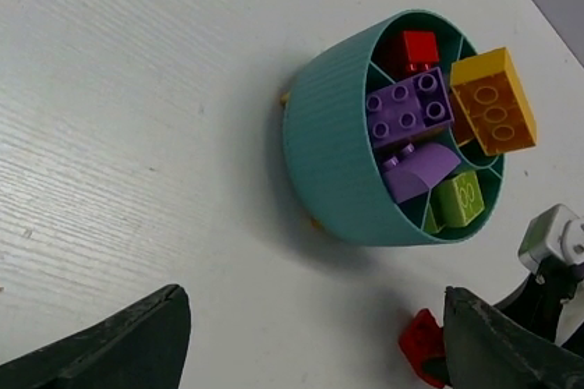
**Which object is more distant from the gripper's fingertips, the round teal bowl at pixel x=336, y=179 or the small green brick at pixel x=457, y=197?**
the small green brick

**Does the small green brick at pixel x=457, y=197 need to move down or up in the image so that it reaches the orange-yellow brick at pixel x=485, y=84?**
up

**In the wrist camera image, does the round teal bowl at pixel x=336, y=179 need to be moved right or left to be at the orange-yellow brick at pixel x=485, y=84?**
right

